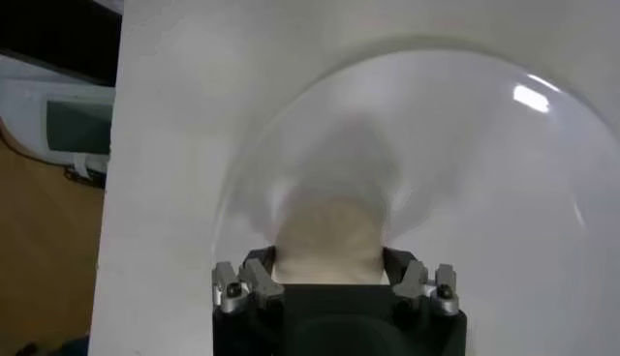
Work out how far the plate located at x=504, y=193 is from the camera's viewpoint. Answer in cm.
24.6
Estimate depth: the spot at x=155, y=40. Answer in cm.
26.0
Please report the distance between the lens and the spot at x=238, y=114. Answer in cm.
25.6
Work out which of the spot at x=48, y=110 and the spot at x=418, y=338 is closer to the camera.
spot at x=418, y=338
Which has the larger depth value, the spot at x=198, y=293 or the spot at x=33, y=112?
spot at x=33, y=112
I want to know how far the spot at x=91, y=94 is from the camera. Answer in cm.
78.2
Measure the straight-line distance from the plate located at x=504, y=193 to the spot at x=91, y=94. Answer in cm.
90.4
